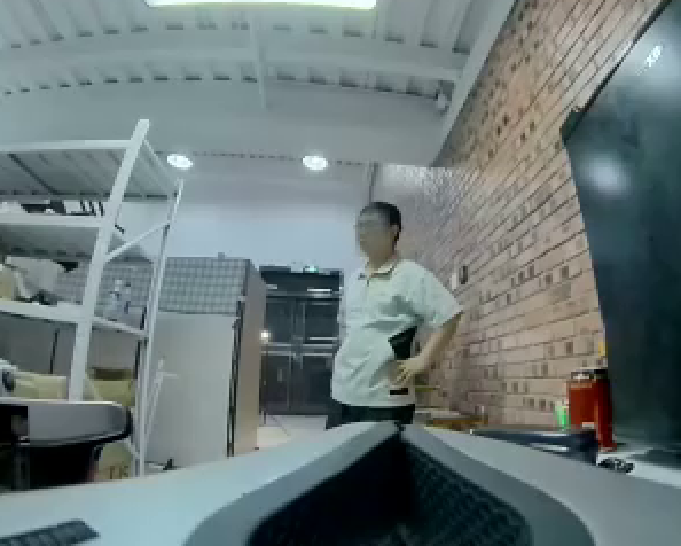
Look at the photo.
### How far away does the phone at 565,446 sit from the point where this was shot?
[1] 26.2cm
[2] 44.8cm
[1]

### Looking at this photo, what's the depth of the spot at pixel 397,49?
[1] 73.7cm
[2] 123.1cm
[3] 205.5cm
[3]

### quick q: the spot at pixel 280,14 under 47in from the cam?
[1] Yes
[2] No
[2]

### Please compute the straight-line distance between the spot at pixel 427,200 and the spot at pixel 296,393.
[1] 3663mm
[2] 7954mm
[1]

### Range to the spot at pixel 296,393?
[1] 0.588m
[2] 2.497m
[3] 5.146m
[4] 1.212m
[3]

